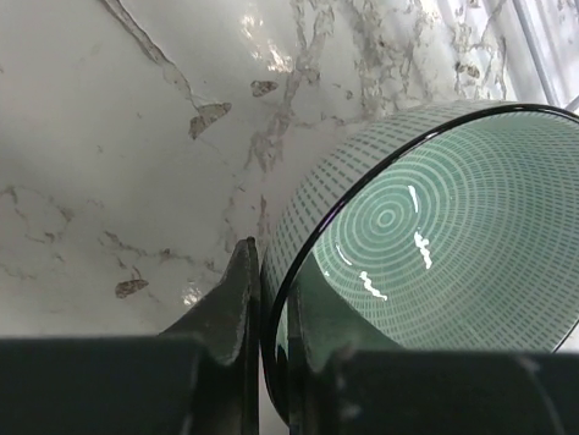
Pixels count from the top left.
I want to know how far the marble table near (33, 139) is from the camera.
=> It's roughly 13 cm from the lens.
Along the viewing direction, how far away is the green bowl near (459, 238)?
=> It's 17 cm away.
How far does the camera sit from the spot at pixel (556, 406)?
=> Approximately 3 cm.
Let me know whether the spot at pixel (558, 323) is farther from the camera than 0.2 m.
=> nope
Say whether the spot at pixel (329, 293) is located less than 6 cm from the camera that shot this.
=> nope
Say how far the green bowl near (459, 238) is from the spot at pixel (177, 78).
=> They're about 11 cm apart.
